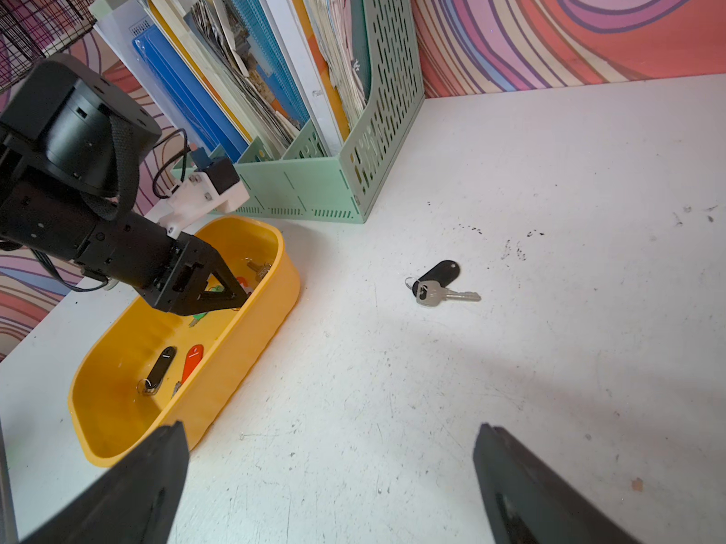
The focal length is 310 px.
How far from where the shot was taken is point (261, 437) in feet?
0.857

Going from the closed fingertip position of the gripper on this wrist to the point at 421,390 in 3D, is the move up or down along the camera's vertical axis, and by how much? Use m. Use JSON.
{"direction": "down", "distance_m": 0.037}

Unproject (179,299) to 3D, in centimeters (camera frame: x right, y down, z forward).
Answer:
(-16.8, 2.4, 26.3)

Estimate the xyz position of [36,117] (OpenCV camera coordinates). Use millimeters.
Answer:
(-205, -91, 172)

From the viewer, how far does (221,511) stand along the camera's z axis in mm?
236

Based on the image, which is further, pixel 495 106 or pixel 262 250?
pixel 495 106

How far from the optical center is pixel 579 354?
9.03 inches

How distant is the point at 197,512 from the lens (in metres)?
0.241

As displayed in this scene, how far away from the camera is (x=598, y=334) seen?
233 millimetres

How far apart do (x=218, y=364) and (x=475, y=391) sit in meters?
0.213

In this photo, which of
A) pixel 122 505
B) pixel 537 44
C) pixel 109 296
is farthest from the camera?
pixel 109 296

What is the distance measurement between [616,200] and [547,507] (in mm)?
309

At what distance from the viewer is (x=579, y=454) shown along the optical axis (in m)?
0.198

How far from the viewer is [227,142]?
0.457 m

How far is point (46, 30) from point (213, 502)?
710mm

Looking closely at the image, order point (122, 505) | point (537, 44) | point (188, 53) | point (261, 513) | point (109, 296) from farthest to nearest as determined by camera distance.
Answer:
point (109, 296) → point (537, 44) → point (188, 53) → point (261, 513) → point (122, 505)

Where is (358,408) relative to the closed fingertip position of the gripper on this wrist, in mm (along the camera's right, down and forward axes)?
(3, 54, 157)

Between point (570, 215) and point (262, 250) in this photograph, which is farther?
point (262, 250)

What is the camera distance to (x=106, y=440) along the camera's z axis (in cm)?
25.6

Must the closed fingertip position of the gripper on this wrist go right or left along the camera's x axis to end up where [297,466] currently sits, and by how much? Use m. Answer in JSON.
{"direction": "left", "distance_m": 0.044}

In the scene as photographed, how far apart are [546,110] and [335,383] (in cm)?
39.1

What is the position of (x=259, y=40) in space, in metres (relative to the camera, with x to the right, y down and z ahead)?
(-0.123, -0.255, 0.348)

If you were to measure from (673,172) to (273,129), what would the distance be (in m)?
0.410

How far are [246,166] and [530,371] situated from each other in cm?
37.0

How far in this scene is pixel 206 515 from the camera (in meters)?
0.237

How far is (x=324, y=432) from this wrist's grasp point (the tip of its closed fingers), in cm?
17.2

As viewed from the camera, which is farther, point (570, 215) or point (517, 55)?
point (517, 55)
